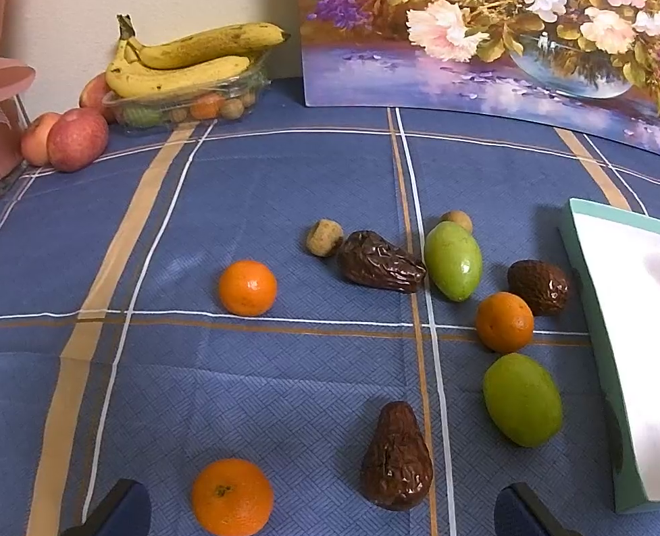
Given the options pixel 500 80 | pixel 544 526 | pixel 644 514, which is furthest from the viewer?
pixel 500 80

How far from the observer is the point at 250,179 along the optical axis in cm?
34.7

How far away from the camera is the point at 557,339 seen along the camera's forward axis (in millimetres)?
235

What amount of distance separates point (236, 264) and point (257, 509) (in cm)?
13.9

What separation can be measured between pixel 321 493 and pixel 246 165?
28.3cm

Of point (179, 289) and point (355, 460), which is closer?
point (355, 460)

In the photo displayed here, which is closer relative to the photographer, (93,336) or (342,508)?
(342,508)

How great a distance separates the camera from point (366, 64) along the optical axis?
1.346ft

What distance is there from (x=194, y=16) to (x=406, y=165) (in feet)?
1.077

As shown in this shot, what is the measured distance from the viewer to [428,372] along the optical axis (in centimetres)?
22.3

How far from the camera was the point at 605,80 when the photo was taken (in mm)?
380

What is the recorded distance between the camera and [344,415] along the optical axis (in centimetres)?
20.7

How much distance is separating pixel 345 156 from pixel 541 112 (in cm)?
25.3

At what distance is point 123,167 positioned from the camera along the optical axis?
1.275ft

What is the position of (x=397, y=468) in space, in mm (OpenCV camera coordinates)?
(30, 86, 162)

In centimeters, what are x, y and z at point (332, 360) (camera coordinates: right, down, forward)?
(0.1, 5.2, 22.9)

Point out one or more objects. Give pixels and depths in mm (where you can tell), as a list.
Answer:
- banana box (187, 95): 406 mm
- flower painting (509, 8)

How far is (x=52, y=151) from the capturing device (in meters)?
0.377
